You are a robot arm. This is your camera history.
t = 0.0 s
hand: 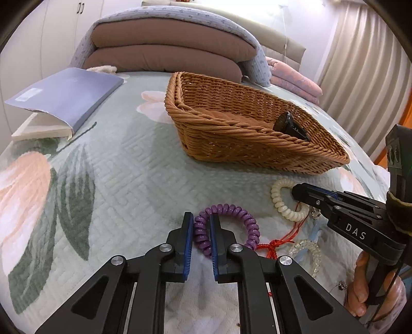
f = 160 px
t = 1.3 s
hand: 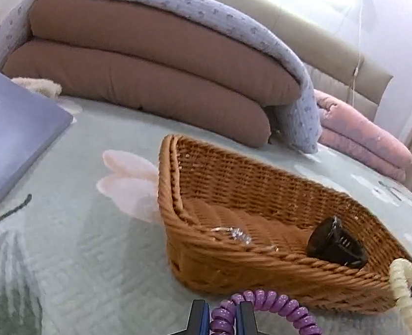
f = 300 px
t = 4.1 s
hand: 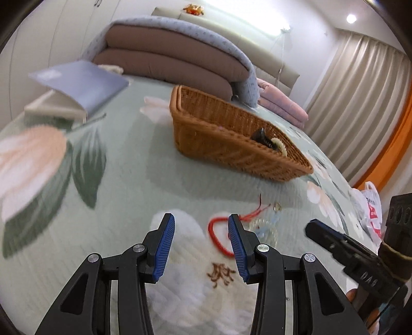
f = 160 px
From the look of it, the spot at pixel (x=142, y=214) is 13.8 cm from the camera.
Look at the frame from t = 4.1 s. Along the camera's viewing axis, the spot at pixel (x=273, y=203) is 23.4 cm out.
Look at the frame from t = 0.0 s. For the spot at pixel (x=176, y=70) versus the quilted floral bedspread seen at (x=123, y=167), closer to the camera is the quilted floral bedspread seen at (x=123, y=167).
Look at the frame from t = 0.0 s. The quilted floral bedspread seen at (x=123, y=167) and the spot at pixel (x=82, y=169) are 4.8 cm apart.
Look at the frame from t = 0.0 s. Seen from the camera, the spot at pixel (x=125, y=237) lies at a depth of 10.3 cm.
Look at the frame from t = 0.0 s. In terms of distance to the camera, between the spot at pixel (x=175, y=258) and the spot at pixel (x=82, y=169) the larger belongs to the spot at pixel (x=82, y=169).
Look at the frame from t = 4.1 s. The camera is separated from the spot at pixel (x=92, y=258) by 6.2 cm.
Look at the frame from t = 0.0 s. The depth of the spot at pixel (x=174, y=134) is 20.2 cm.
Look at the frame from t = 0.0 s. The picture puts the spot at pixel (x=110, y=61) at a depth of 36.9 cm.
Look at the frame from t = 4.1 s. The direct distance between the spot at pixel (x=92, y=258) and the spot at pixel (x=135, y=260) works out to 2.6 cm.
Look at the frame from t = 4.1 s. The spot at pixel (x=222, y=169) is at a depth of 24.0 cm.
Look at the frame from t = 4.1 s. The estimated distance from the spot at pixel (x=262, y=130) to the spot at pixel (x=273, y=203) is 13.5 cm.
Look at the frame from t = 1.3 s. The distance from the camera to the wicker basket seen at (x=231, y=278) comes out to 19.4 cm.
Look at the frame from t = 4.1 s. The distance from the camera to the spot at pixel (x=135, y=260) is 6.7 cm.
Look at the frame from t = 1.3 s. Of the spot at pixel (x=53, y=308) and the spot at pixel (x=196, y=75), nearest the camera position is the spot at pixel (x=53, y=308).
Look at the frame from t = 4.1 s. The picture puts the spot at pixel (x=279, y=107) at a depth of 121.1 cm.
